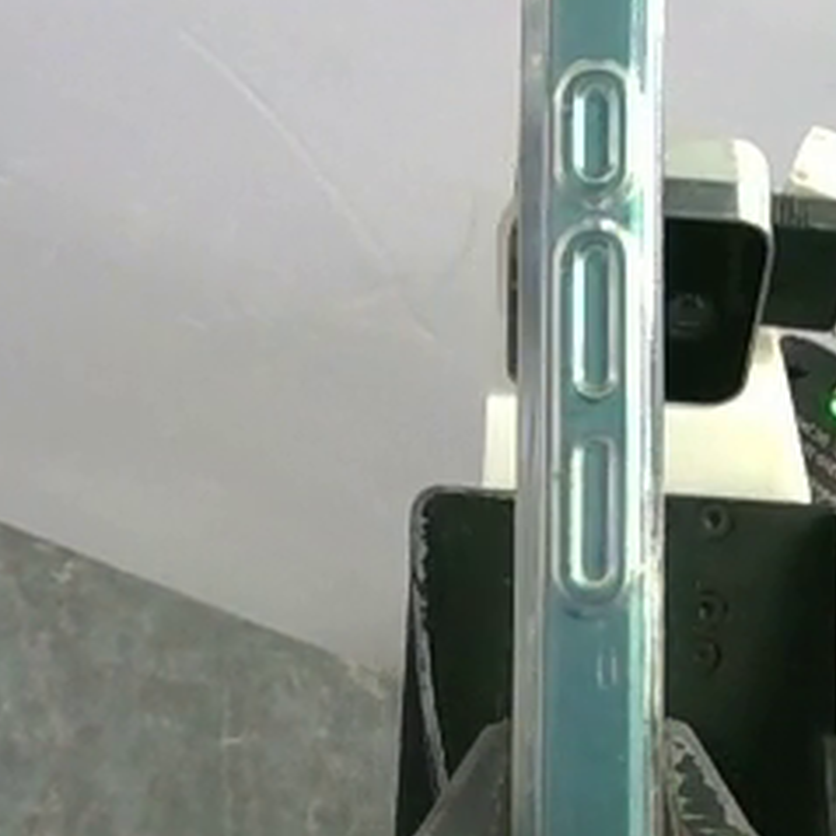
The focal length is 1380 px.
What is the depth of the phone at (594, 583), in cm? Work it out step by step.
Physical size ~ 1.1 cm
Edge pixels: (516, 583), (663, 584)
Size in pixels = sqrt((663 - 516)**2 + (584 - 583)**2) = 147 px
Distance = focal length * physical size / size in pixels = 1380 * 1.1 / 147 = 10.3 cm
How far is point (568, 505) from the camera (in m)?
0.100
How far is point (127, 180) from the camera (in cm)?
70.2
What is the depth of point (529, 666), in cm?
10.0
